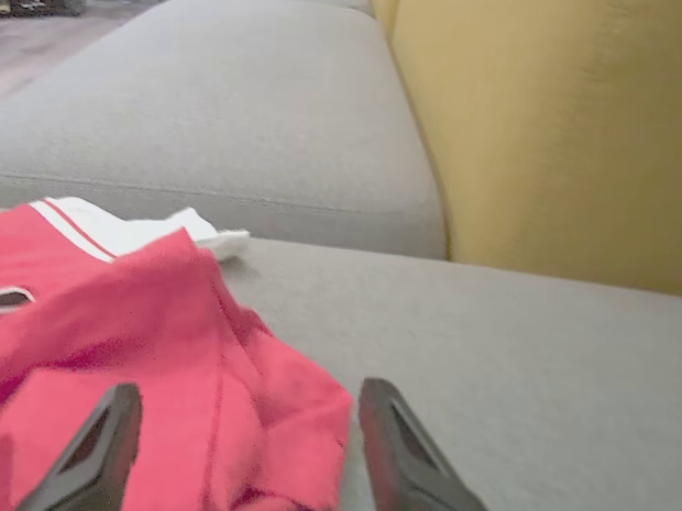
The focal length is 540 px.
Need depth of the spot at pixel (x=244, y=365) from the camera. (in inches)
8.3 inches
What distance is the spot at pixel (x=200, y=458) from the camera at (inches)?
5.9 inches
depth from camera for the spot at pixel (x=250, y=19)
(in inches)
44.2 inches
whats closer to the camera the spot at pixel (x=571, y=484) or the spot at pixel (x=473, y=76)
the spot at pixel (x=571, y=484)
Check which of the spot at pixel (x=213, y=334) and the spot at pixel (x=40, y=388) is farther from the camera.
the spot at pixel (x=213, y=334)
